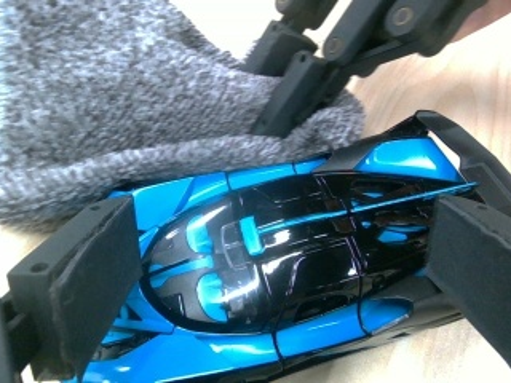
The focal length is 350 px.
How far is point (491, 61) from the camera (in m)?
0.210
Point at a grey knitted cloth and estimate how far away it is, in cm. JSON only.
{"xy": [130, 106], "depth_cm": 11.5}
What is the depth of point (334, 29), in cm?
11.3
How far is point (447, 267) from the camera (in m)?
0.079
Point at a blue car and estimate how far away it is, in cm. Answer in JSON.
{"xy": [285, 283], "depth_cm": 9.2}
